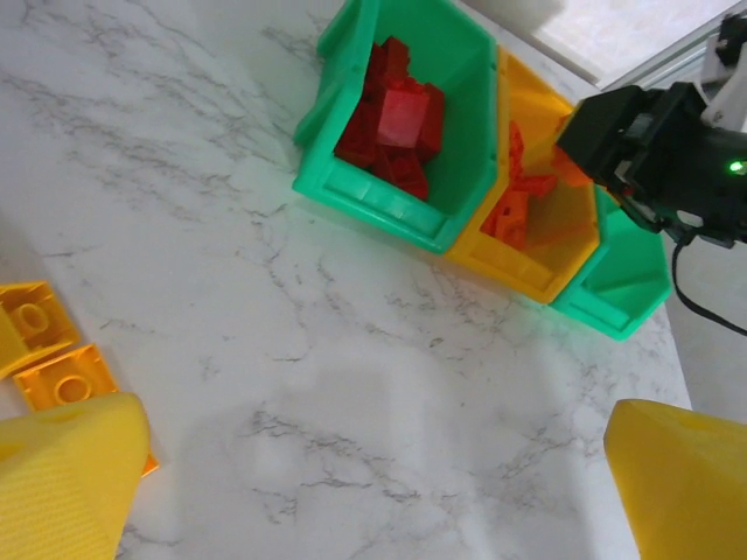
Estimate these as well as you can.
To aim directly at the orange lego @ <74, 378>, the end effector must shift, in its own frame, down.
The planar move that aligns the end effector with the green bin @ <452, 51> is 6 centimeters right and 5 centimeters up.
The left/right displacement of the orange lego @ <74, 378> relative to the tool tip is 13 centimeters left.
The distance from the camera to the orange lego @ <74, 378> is 20 centimeters.
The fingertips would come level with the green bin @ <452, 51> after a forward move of 34 centimeters.
